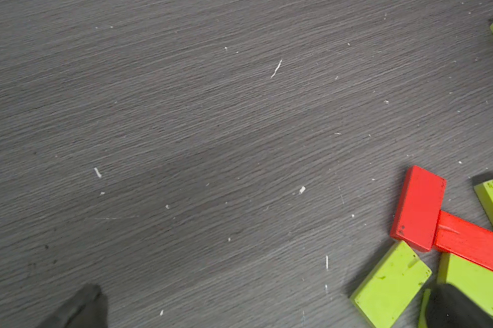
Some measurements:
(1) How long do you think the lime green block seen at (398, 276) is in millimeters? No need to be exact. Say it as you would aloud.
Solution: fifty-nine millimetres
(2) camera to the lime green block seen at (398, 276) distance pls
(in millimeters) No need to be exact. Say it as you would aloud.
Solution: two hundred fifty-three millimetres
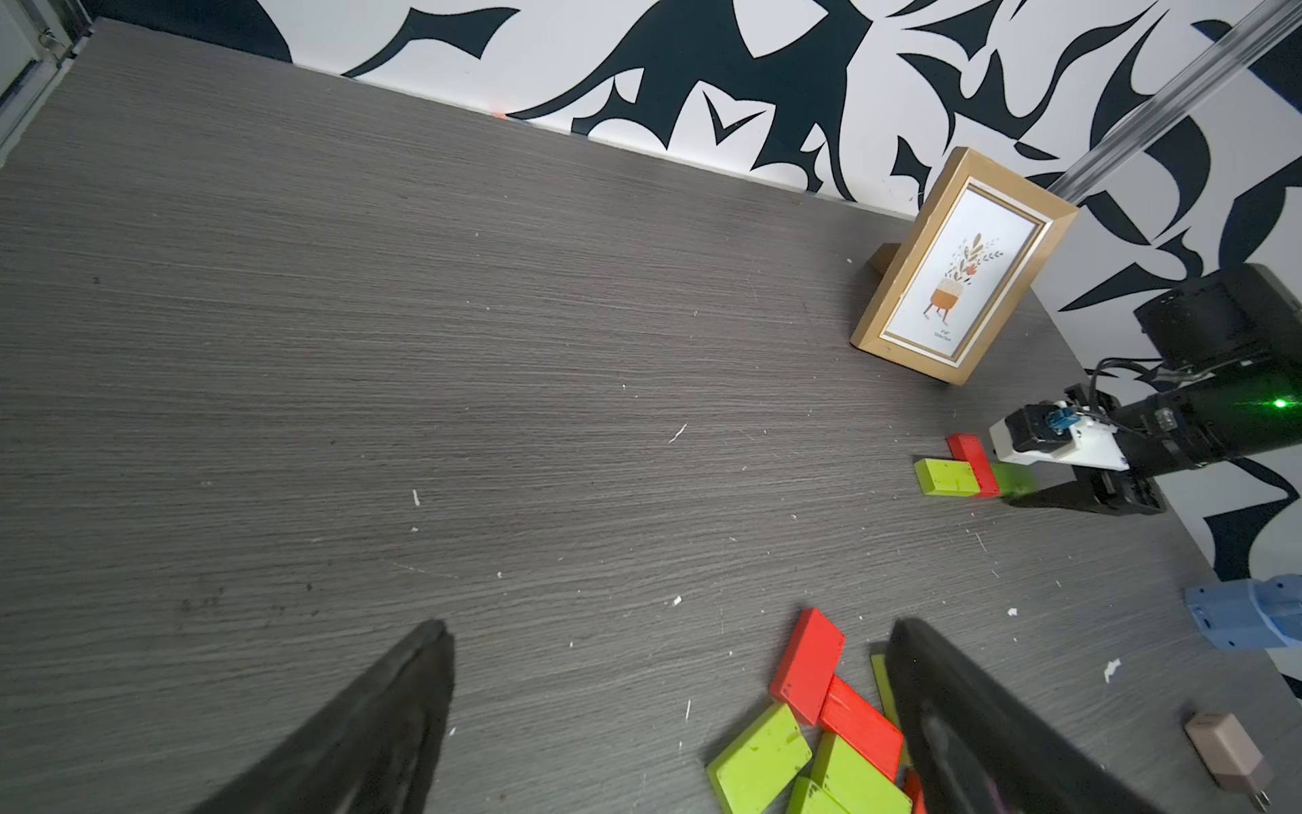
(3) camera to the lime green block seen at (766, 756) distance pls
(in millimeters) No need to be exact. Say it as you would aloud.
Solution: two hundred sixty-six millimetres
